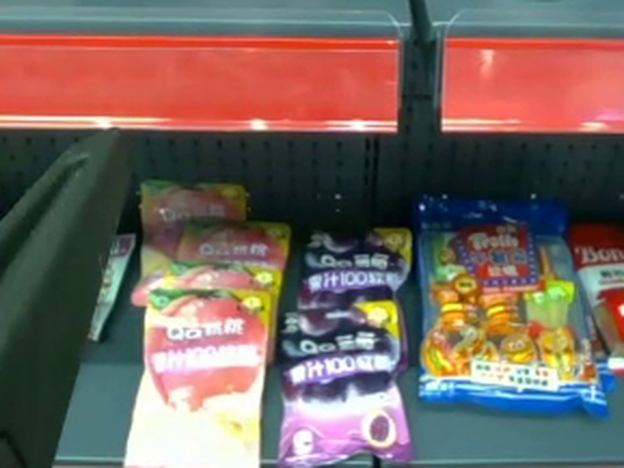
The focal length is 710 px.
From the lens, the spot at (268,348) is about 0.660 metres away.
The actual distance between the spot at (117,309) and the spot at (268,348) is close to 0.164 metres.
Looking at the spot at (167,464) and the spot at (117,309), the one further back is the spot at (117,309).
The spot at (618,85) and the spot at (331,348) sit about 0.418 metres from each other.
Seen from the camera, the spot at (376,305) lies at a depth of 0.689 metres.
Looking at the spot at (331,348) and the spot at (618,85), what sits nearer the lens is the spot at (618,85).
